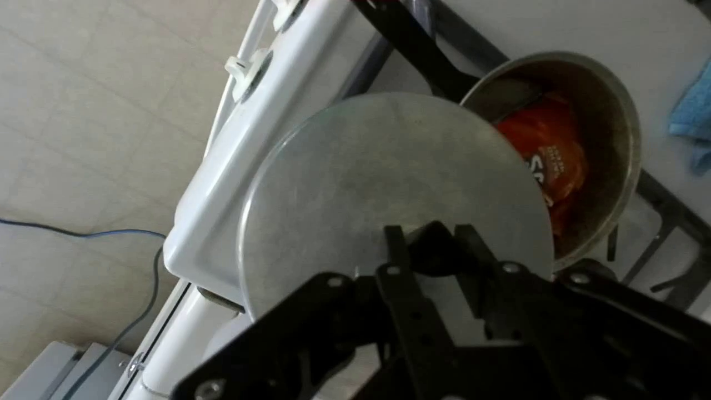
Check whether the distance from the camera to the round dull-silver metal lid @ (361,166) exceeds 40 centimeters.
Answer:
no
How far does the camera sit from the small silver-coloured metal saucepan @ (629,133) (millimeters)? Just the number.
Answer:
298
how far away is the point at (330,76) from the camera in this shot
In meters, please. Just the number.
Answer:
0.330
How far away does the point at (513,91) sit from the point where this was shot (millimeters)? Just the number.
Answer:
297
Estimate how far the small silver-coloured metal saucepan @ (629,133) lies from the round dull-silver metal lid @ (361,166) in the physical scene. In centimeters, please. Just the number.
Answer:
23.0
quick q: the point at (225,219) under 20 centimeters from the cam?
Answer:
no
